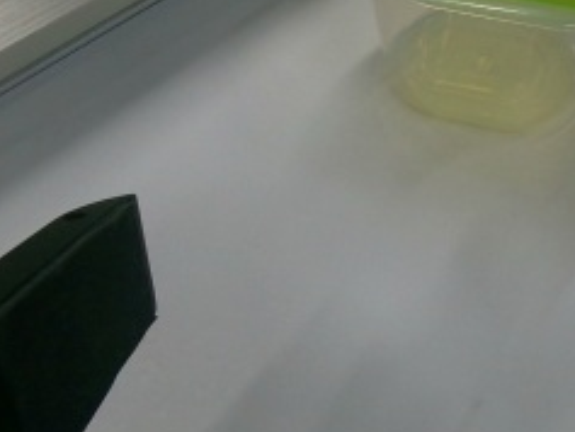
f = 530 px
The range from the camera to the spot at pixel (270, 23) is 21.6 centimeters.
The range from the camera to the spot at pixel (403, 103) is 18.5 centimeters.
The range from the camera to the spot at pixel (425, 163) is 16.8 centimeters.
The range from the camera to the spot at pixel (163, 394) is 13.5 centimeters.
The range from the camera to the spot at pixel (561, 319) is 13.4 centimeters.
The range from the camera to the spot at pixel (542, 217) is 15.2 centimeters.
